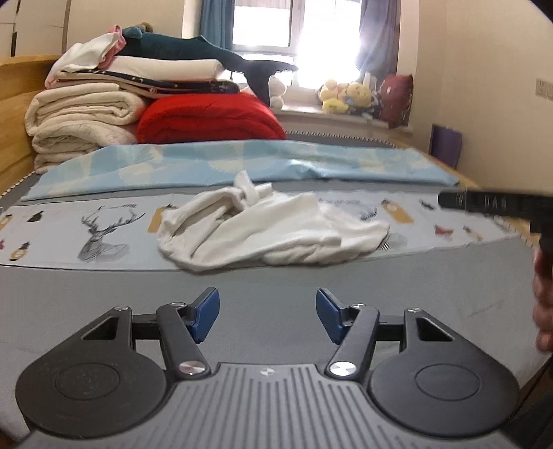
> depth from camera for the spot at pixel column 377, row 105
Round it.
58in
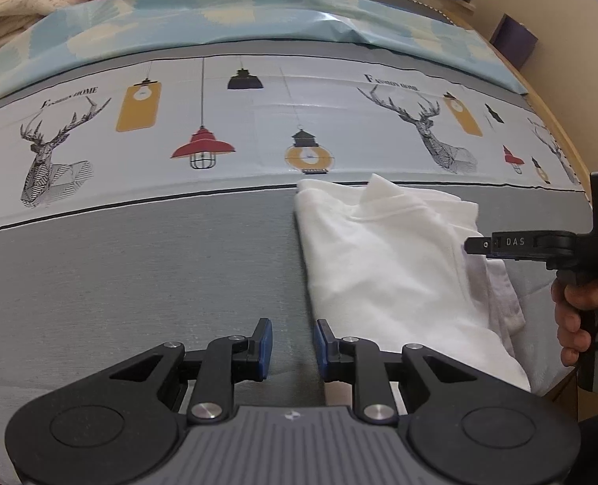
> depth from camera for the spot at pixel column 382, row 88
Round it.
19in
